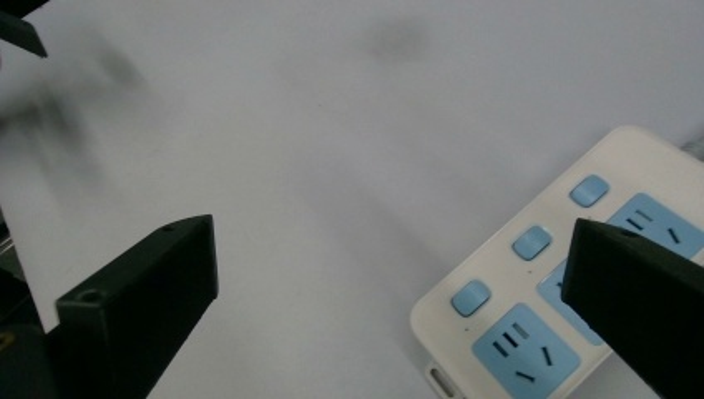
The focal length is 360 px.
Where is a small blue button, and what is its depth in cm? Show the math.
Pixel: (532, 243)
Edge pixels: (519, 253), (545, 230)
Size in pixels = √((545 − 519)² + (253 − 230)²) = 35 px
Real size ≈ 1.8 cm
Distance from the camera = focal length × real size ÷ size in pixels = 360 × 1.8 ÷ 35 = 18.5 cm
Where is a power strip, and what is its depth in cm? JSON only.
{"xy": [552, 285], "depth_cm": 16.9}
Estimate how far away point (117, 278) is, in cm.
6.4
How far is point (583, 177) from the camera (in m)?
0.189
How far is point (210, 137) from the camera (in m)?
0.299
